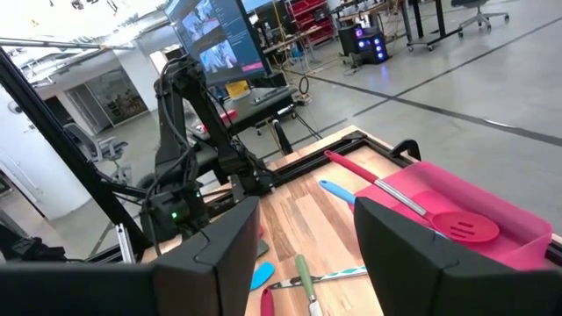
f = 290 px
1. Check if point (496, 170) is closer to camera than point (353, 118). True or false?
True.
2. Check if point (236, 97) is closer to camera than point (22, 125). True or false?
True.
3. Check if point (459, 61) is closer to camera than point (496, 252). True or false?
False.
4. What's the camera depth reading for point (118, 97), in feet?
16.8
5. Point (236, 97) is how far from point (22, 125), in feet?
12.0
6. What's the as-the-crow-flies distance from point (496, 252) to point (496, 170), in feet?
5.6
